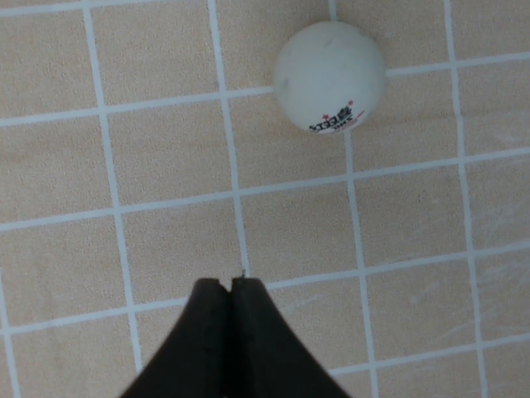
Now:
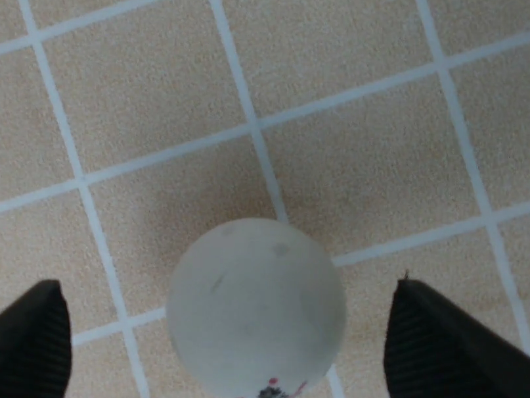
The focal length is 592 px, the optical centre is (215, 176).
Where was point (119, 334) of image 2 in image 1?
[218, 99]
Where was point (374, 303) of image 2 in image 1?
[380, 105]
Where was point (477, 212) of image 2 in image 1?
[447, 59]
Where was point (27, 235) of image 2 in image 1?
[166, 20]
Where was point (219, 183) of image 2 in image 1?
[300, 11]
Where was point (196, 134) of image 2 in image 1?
out of view
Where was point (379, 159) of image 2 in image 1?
[398, 16]
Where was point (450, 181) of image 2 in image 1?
[435, 38]
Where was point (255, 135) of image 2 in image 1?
out of view
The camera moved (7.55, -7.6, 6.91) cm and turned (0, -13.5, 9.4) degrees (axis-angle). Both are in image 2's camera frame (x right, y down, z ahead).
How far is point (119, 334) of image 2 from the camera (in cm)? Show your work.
Match in image 1: (218, 99)
Lens distortion: small
With the camera's turn undone = (218, 99) rotated by (0, 13.5, -9.4) degrees = (346, 86)
Shift in y = 86 − 334 = -248 px
Pixels from centre = 86 − 176 = -90 px
Depth = (focal length × move down − pixels from centre × move ahead) / shift = (592 × (-7.6) − (-90) × 6.91) / (-248) = (-4499.2 − (-621.9)) / (-248) = -3877.3 / (-248) = 15.6 cm
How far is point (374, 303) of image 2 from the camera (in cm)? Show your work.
Match in image 1: (380, 105)
Lens distortion: small
With the camera's turn undone = (380, 105) rotated by (0, 13.5, -9.4) degrees = (527, 57)
Shift in y = 57 − 303 = -246 px
Pixels from centre = 57 − 176 = -119 px
Depth = (focal length × move down − pixels from centre × move ahead) / shift = (592 × (-7.6) − (-119) × 6.91) / (-246) = (-4499.2 − (-822.29)) / (-246) = -3676.91 / (-246) = 14.9 cm
